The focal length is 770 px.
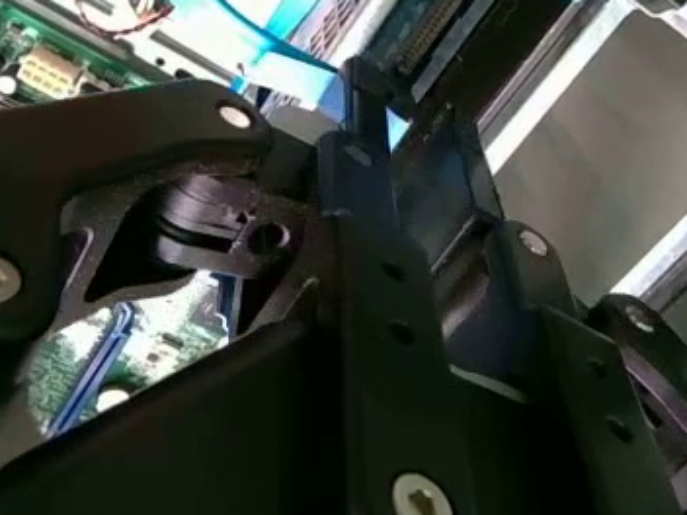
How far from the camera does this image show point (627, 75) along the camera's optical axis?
0.796 ft

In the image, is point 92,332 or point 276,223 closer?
point 276,223

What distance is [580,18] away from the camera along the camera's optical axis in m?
0.151

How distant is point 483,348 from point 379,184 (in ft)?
0.092

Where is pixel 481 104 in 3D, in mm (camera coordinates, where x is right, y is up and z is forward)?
(29, 32, 160)

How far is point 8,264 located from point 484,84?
0.111 metres

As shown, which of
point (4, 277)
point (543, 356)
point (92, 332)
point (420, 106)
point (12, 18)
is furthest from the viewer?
point (92, 332)

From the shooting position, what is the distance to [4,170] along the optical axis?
0.083 metres

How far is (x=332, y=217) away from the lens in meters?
0.102

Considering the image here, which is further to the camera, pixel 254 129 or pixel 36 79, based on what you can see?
pixel 36 79

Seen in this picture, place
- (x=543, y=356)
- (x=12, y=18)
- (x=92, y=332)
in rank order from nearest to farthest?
(x=543, y=356) → (x=12, y=18) → (x=92, y=332)

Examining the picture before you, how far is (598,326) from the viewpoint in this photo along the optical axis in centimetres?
11.9

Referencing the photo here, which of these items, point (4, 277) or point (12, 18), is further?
point (12, 18)

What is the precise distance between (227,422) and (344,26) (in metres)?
0.112

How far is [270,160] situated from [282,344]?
3.7 centimetres

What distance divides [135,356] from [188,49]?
15.5 cm

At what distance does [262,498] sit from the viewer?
7.0cm

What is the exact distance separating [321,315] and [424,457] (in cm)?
2.4

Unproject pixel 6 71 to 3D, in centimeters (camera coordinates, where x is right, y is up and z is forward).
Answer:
(-12.7, 7.1, 28.7)

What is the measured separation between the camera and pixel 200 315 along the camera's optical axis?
0.365 m

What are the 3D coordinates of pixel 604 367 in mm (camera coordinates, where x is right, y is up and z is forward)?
(32, -13, 96)

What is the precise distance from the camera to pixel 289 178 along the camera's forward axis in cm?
11.8

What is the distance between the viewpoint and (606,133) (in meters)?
0.240
